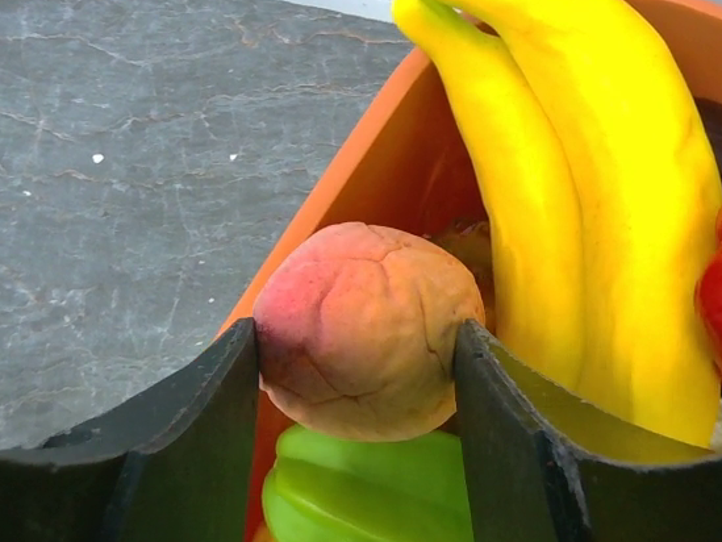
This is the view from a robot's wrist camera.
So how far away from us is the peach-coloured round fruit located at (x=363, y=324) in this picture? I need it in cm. The camera is 13.2 centimeters from the peach-coloured round fruit located at (x=363, y=324).
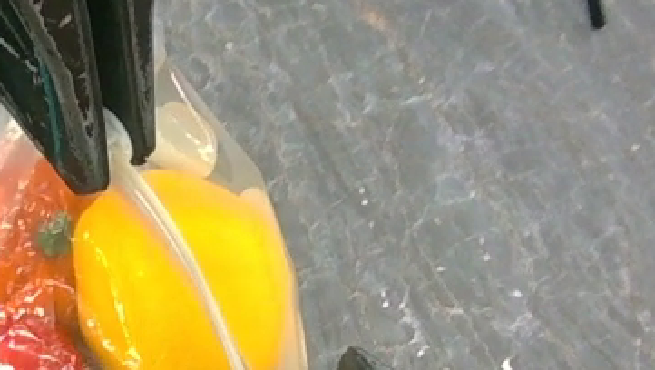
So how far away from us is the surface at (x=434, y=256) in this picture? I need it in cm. The camera is 46.0 centimeters from the surface at (x=434, y=256).
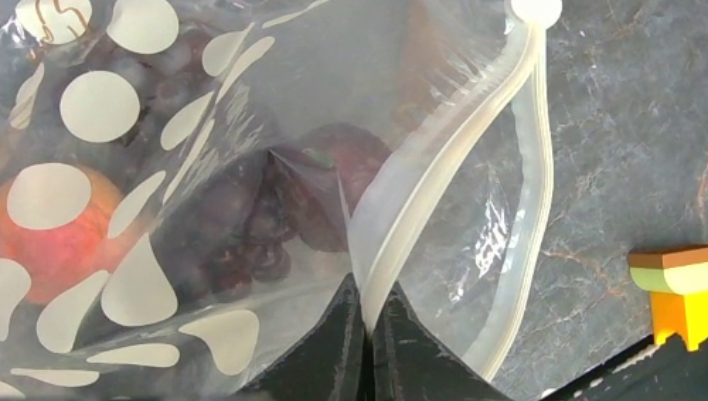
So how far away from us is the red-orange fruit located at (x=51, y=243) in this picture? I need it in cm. The camera is 28.5 centimeters from the red-orange fruit located at (x=51, y=243).
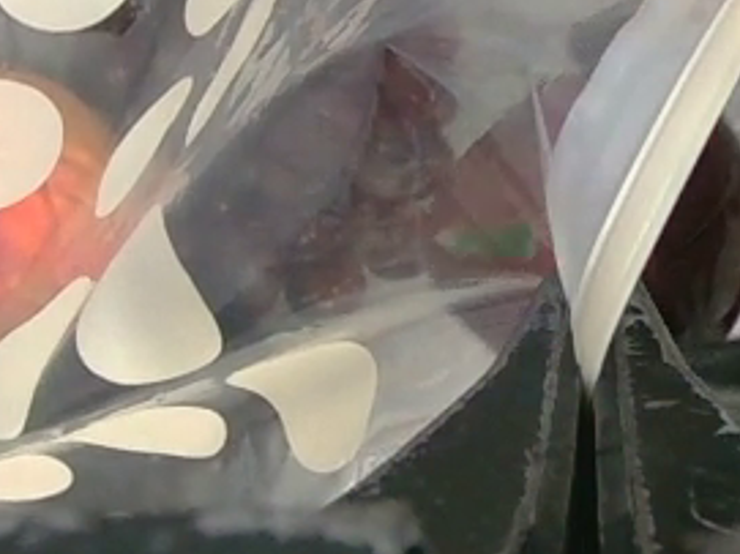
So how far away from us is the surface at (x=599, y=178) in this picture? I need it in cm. The camera is 13.1 centimeters from the surface at (x=599, y=178).
